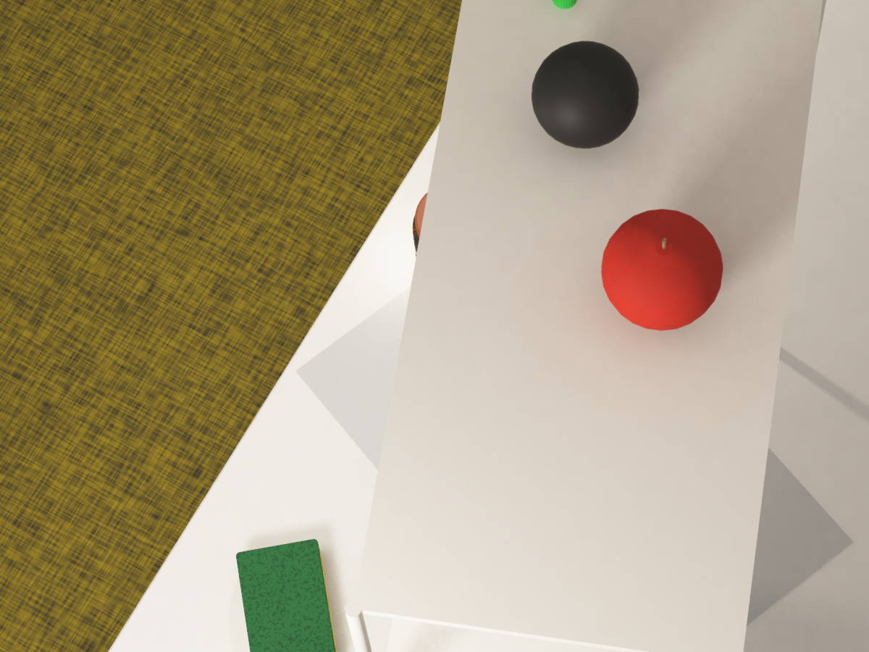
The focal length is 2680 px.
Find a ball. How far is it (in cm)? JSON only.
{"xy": [585, 94], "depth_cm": 162.6}
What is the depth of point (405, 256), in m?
2.42
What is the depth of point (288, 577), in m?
2.27
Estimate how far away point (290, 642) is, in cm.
225.2
